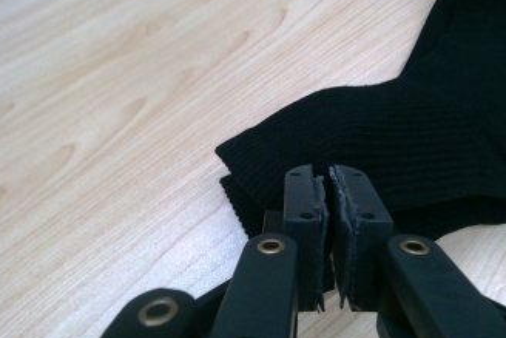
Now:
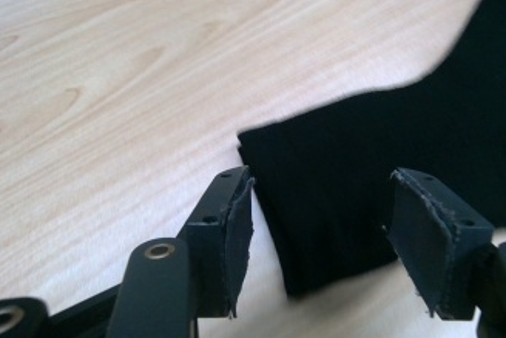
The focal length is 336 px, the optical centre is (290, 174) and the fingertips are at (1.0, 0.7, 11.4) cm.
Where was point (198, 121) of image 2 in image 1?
[183, 160]
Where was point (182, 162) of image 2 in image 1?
[172, 200]
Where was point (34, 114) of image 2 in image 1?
[35, 173]
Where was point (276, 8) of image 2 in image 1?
[245, 48]
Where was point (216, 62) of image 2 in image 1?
[195, 104]
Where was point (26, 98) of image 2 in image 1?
[27, 159]
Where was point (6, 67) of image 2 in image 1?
[6, 133]
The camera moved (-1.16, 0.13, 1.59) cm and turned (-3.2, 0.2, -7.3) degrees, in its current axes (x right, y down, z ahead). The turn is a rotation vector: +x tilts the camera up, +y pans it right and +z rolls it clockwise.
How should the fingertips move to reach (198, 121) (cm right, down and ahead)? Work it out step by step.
Same point in image 1: (183, 160)
Lens distortion: small
Without the rotation = (183, 160) rotated by (3.2, -0.2, 7.3) degrees = (185, 127)
Shift in x = 185 - 198 = -13 px
Pixels from centre = 185 - 290 = -105 px
Depth = (focal length * move right - pixels from centre * move ahead) / shift = (336 * (-1.16) - (-105) * 1.59) / (-13) = (-389.76 - (-166.95)) / (-13) = -222.81 / (-13) = 17.1 cm
Right of the camera = (x - centre x) * depth / focal length = (198 - 290) * 17.1 / 336 = -4.7 cm
Down from the camera = (y - centre y) * depth / focal length = (121 - 174) * 17.1 / 336 = -2.7 cm
From the fingertips = (right, down, depth) - fingertips = (-4.7, -2.7, 17.1) - (1.0, 0.7, 11.4) = (-5.7, -3.4, 5.7) cm
Would the fingertips close on that exact spot? no
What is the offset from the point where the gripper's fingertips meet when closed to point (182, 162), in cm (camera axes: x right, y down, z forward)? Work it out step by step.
Same point in image 1: (172, 200)
Lens distortion: small
Without the rotation = (172, 200) rotated by (3.2, -0.2, 7.3) degrees = (170, 166)
Shift in x = 170 - 182 = -12 px
Pixels from centre = 170 - 290 = -120 px
Depth = (focal length * move right - pixels from centre * move ahead) / shift = (336 * (-1.16) - (-120) * 1.59) / (-12) = (-389.76 - (-190.8)) / (-12) = -198.96 / (-12) = 16.6 cm
Right of the camera = (x - centre x) * depth / focal length = (182 - 290) * 16.6 / 336 = -5.3 cm
Down from the camera = (y - centre y) * depth / focal length = (162 - 174) * 16.6 / 336 = -0.6 cm
From the fingertips = (right, down, depth) - fingertips = (-5.3, -0.6, 16.6) - (1.0, 0.7, 11.4) = (-6.3, -1.3, 5.2) cm
Would the fingertips close on that exact spot? no
